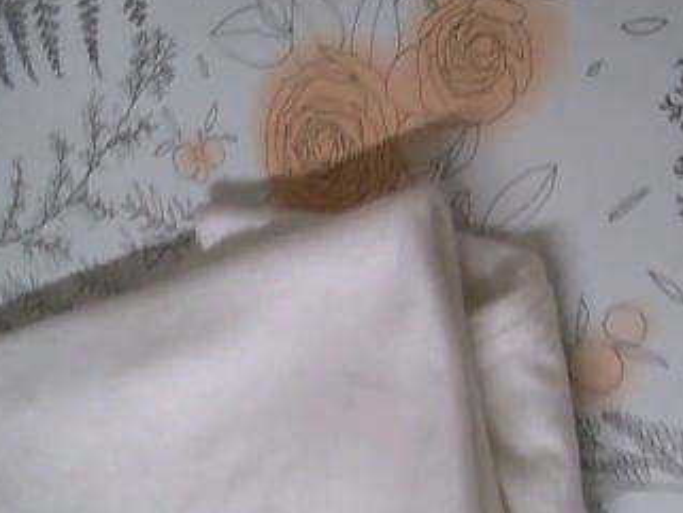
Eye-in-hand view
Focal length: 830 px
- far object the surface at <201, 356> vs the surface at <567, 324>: The surface at <201, 356>
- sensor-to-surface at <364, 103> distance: 19 centimetres
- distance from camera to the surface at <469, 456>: 16 centimetres
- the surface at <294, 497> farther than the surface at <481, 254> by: 3 centimetres
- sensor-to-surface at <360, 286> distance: 18 centimetres
